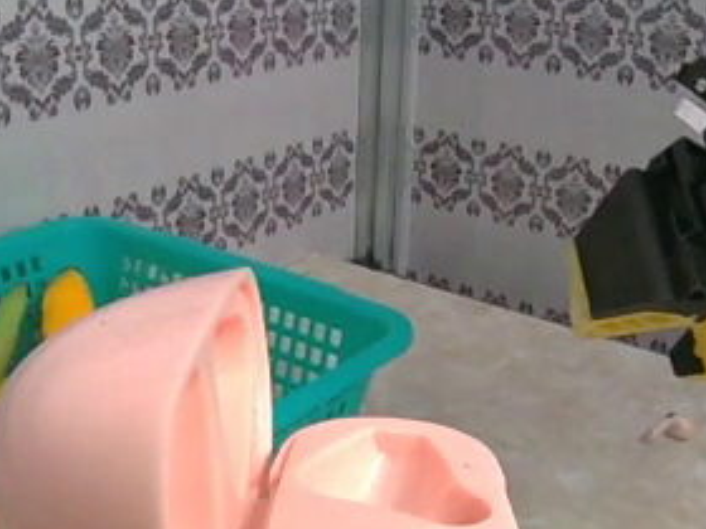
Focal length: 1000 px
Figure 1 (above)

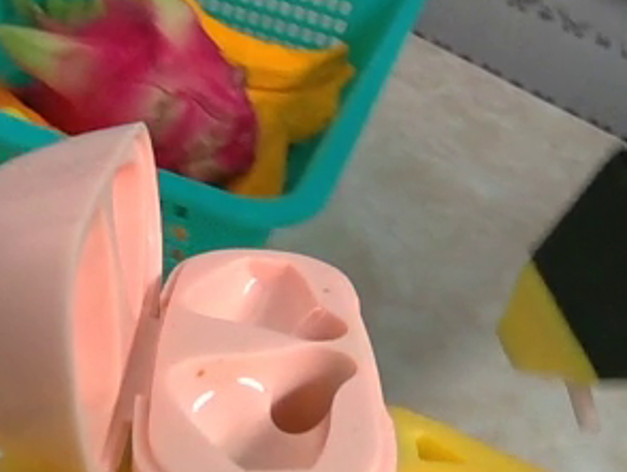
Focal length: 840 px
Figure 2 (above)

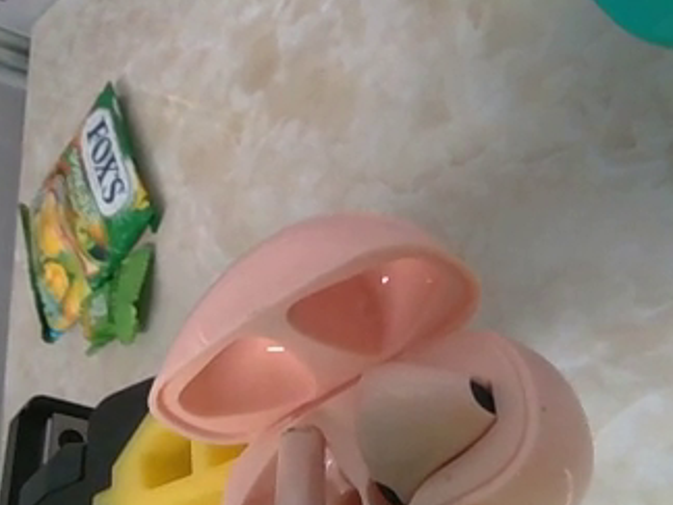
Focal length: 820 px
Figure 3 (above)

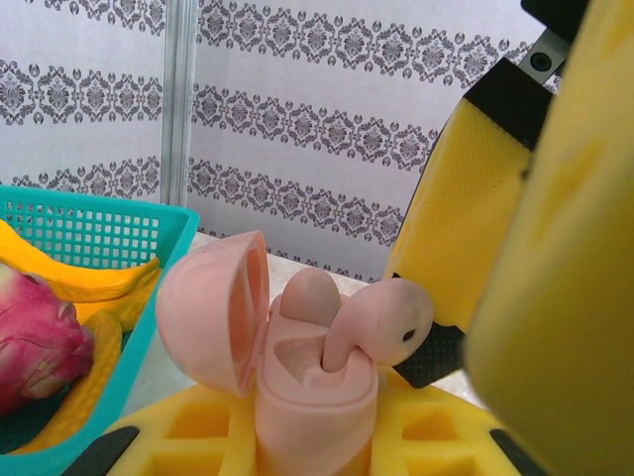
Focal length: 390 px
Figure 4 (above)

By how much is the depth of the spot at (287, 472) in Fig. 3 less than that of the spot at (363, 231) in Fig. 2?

408mm

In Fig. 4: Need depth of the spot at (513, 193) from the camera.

83mm

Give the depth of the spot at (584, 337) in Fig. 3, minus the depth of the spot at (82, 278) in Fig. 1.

-275mm

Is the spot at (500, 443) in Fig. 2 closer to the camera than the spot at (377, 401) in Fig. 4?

nope

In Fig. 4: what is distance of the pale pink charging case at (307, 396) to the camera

58mm

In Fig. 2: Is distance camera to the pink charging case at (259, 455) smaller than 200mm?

yep

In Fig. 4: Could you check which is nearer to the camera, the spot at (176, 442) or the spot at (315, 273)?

the spot at (176, 442)

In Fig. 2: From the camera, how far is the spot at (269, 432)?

77mm

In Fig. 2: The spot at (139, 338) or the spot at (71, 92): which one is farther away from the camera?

the spot at (71, 92)

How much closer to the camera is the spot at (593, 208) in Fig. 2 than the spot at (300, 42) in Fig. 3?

255mm

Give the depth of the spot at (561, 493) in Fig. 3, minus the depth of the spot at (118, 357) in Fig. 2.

27mm

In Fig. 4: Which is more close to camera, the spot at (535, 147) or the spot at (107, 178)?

the spot at (535, 147)

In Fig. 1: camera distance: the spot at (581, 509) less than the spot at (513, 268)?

yep

